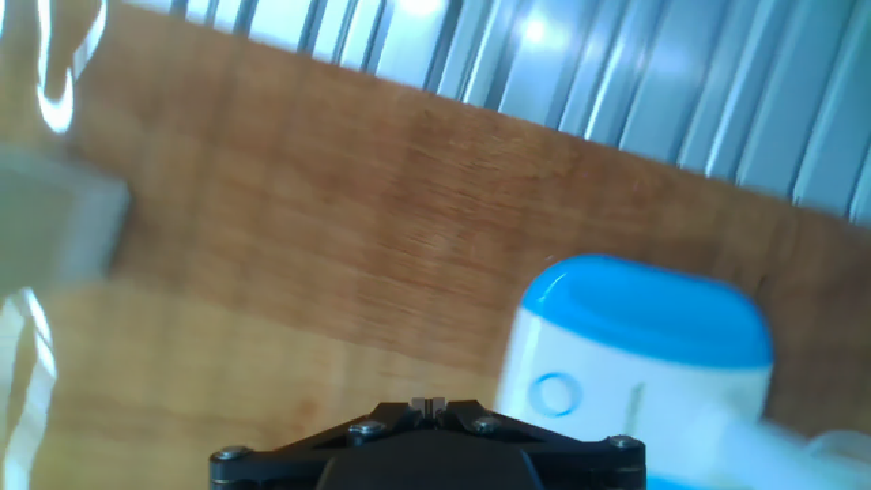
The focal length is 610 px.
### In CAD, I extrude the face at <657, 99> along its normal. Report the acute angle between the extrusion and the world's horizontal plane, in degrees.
89°.

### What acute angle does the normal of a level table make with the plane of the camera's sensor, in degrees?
85°.

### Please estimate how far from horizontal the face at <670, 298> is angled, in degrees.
12°.

